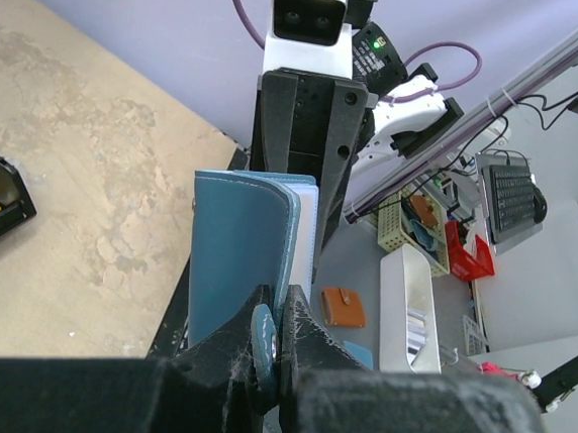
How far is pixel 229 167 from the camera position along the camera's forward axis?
849mm

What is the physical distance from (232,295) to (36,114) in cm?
62.6

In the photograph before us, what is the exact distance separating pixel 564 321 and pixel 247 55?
2602 mm

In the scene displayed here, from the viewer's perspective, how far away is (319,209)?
0.746ft

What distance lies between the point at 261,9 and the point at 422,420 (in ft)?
2.68

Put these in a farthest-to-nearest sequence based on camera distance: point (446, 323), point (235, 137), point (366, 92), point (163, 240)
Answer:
point (446, 323) > point (235, 137) > point (163, 240) > point (366, 92)

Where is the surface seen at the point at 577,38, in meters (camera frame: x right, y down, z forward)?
(0.498, -0.307, 0.663)

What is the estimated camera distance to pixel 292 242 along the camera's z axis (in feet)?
0.44

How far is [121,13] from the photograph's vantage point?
785 mm

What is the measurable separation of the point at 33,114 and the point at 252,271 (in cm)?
63.2

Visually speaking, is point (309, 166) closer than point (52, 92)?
Yes

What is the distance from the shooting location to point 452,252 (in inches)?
115.99

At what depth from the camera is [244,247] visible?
0.499ft

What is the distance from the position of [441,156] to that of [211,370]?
0.86 metres

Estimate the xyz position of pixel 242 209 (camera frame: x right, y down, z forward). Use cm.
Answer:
(-1.8, -0.3, 15.1)

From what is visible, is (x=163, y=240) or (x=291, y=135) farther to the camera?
(x=163, y=240)

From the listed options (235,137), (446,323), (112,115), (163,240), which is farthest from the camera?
(446,323)

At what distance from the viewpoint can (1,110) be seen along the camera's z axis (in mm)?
592

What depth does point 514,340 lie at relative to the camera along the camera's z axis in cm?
258.7

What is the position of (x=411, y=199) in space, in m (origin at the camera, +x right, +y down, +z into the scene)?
(0.362, -0.050, 1.149)

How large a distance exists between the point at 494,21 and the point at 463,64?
0.09m

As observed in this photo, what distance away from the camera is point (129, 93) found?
30.52 inches

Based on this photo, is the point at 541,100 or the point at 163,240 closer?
the point at 163,240
